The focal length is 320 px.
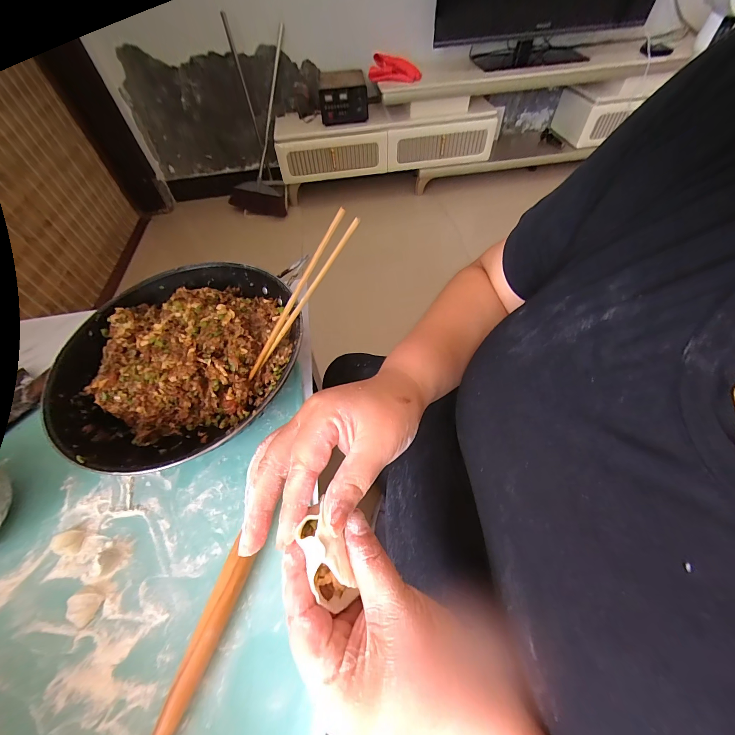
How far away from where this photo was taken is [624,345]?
0.153 metres

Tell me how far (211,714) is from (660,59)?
2655 millimetres

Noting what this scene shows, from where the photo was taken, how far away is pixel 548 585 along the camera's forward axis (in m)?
0.147

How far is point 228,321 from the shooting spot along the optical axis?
441mm

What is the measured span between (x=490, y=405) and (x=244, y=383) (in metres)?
0.344

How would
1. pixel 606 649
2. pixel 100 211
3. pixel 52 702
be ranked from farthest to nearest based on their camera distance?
pixel 100 211 → pixel 52 702 → pixel 606 649

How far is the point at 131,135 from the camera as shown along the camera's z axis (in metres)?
1.802

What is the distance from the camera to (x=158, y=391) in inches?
15.65

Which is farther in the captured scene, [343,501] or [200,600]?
[200,600]

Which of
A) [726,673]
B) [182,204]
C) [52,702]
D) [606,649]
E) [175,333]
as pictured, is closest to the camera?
[726,673]

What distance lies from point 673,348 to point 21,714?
56.2cm

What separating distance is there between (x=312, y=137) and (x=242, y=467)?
180.6cm

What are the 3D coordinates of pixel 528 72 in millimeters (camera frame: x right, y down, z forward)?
(773, -1416, 1516)

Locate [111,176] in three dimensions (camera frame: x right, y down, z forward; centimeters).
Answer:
(-145.7, -108.8, 179.7)

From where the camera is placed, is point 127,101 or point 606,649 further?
point 127,101

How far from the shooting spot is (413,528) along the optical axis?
11.26 inches

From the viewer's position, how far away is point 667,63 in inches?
59.23

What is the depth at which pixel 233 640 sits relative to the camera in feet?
0.976

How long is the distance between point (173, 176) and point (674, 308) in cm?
261.9

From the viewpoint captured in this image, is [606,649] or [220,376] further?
[220,376]

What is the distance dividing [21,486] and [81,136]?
6.514 feet

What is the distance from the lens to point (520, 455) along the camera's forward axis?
175 mm

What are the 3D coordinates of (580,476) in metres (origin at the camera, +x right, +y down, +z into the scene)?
(0.101, 0.052, 0.150)
